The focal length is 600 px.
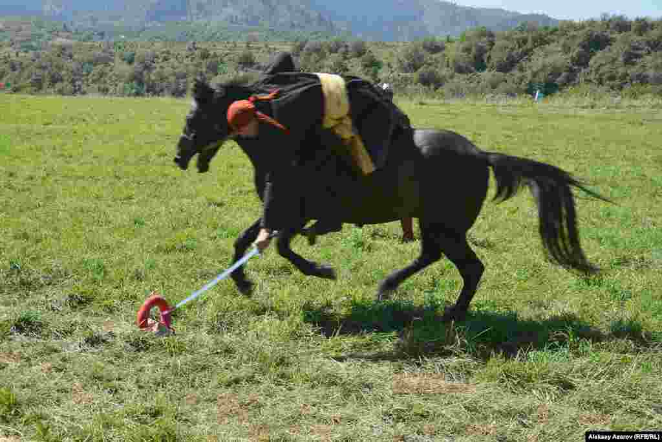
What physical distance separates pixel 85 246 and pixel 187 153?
2.89 metres

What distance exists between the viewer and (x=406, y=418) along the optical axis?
4031 mm

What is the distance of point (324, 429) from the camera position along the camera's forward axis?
3.87 m

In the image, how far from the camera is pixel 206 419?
394 centimetres

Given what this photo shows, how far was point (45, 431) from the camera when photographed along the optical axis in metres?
3.68

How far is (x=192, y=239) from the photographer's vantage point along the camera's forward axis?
7.85 metres

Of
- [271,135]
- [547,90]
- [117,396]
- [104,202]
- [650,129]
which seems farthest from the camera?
[547,90]

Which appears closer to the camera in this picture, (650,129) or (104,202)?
(104,202)

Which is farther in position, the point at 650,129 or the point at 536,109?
the point at 536,109

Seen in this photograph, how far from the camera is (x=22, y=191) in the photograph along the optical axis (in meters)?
10.1

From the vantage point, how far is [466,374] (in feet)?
15.4

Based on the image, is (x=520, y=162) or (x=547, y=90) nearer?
(x=520, y=162)

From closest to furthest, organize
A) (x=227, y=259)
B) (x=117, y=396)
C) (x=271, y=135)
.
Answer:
(x=117, y=396) < (x=271, y=135) < (x=227, y=259)

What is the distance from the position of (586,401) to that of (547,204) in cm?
177

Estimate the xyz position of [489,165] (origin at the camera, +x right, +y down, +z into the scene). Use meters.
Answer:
(1.44, -0.51, 5.43)

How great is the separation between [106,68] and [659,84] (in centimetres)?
6165

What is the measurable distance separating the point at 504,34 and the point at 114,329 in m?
65.2

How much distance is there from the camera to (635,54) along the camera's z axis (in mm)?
54062

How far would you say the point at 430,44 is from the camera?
224 feet

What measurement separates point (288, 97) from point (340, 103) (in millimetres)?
439

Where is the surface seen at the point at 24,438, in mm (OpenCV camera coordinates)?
(-1863, 1319, 3625)

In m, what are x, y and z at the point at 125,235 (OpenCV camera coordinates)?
(-2.71, 0.20, 7.89)

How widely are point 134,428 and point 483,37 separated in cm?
6709
